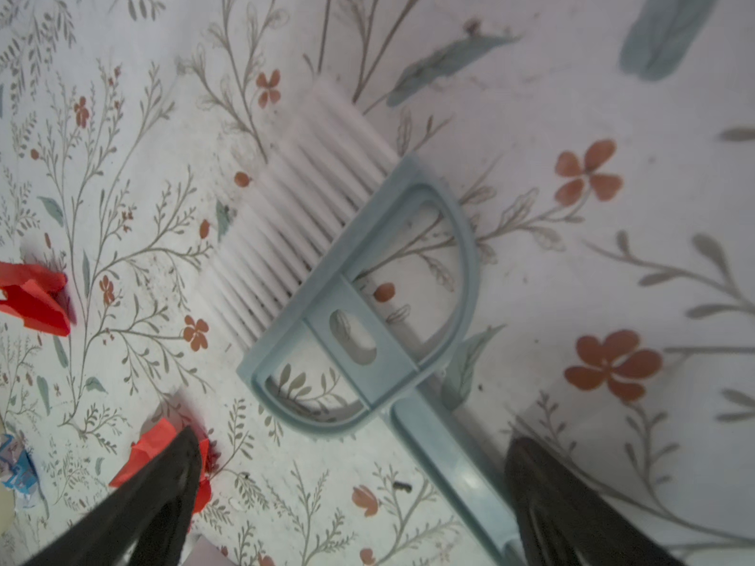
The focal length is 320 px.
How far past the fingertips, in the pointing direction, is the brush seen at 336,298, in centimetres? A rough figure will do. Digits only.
4
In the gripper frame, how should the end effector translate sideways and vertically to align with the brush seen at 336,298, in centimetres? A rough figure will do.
left 1 / up 3
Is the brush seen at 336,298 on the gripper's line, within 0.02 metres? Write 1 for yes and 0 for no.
0
